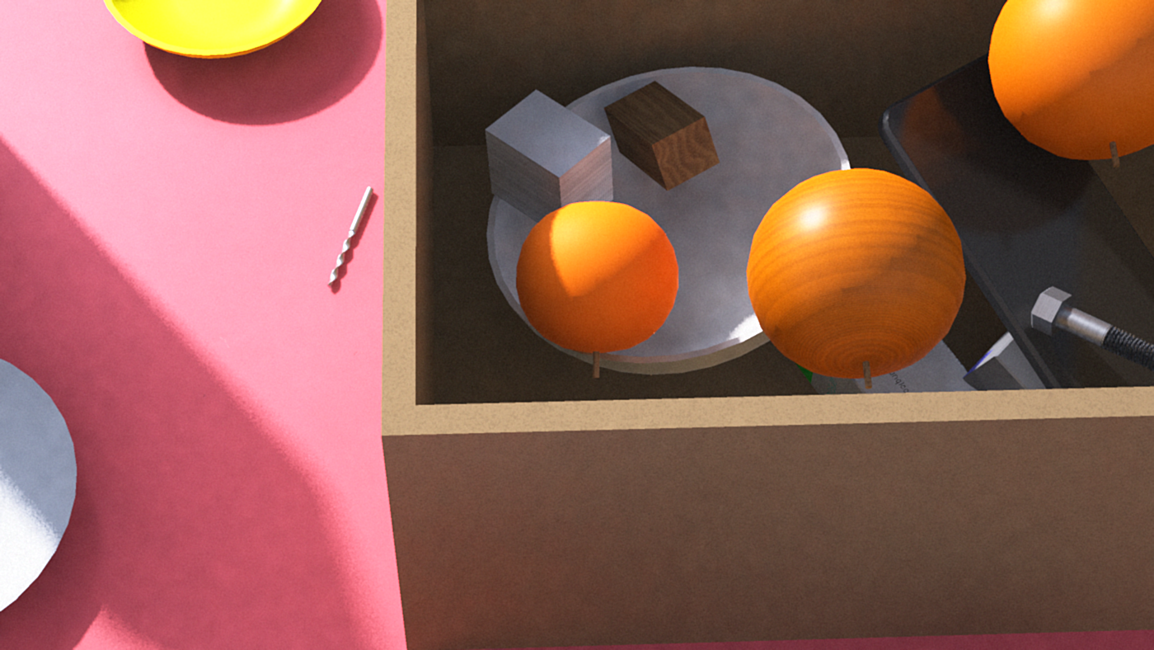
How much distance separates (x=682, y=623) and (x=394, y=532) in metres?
0.136

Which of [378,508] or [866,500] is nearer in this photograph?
[866,500]

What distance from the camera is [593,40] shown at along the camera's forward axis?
955 mm

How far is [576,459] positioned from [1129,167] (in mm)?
378

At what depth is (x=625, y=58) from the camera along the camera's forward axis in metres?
0.966

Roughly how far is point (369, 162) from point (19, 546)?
241mm

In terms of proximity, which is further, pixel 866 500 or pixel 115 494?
pixel 115 494

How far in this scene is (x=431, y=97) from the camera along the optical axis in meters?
0.984

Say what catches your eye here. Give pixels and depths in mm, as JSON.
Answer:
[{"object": "block", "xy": [547, 157], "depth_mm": 888}, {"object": "phone", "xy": [1027, 225], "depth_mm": 898}]

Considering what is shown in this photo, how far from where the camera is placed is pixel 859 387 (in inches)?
35.52

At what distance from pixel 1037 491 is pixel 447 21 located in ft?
1.069

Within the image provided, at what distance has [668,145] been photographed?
2.976 feet

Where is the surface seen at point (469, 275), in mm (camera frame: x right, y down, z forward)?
(-47, -22, 975)

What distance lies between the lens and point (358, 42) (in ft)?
3.444

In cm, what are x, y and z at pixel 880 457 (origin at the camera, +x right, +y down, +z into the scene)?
(10.4, 4.5, 76.3)

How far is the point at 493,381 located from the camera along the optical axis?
37.22 inches

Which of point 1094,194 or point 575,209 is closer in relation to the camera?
point 575,209

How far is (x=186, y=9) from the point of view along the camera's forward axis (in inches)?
41.50
